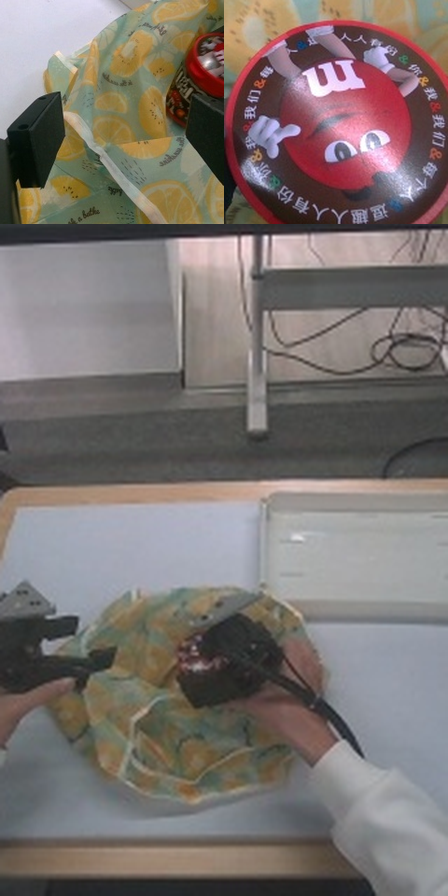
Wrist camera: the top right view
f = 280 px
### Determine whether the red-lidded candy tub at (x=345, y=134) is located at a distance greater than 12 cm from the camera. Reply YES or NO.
NO.

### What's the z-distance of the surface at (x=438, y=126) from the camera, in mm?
That's 77 mm.

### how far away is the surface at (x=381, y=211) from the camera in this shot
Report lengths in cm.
Depth: 7.0 cm.

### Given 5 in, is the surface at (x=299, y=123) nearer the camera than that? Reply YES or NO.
YES.

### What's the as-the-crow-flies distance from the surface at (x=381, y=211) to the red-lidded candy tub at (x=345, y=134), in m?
Roughly 0.020 m.

